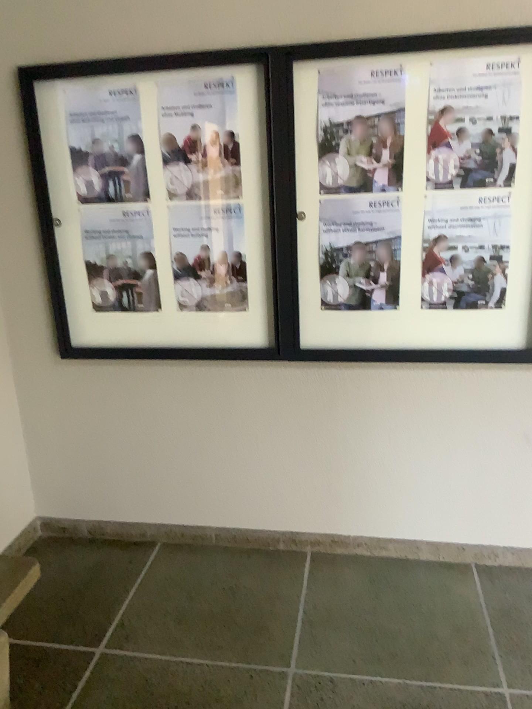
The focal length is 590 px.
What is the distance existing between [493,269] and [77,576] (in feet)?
6.74

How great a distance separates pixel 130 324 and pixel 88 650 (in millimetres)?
1220

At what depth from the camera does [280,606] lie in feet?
7.34

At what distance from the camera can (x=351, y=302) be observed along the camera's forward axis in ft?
7.45

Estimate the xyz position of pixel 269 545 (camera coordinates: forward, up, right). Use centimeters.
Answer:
(259, -87, 2)

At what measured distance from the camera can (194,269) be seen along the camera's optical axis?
2336 mm

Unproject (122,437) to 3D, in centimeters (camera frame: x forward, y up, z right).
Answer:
(262, -40, -63)

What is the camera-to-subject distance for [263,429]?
8.18ft

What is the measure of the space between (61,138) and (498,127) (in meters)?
1.60

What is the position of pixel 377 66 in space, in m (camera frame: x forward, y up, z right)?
(2.02, 0.96, 0.38)

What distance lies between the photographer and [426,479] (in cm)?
243

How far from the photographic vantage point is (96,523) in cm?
275

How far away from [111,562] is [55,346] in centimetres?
96

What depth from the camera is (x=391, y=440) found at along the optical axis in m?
2.41

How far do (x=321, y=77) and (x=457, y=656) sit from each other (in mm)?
2027

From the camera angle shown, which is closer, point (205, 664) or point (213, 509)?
point (205, 664)

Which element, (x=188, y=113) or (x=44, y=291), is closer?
(x=188, y=113)

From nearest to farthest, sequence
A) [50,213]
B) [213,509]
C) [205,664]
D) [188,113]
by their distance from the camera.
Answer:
[205,664] < [188,113] < [50,213] < [213,509]

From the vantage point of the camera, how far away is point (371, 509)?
2510 mm

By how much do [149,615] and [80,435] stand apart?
85cm

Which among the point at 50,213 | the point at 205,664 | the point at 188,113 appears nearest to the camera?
the point at 205,664

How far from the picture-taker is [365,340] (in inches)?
91.0

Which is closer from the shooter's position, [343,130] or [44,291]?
[343,130]
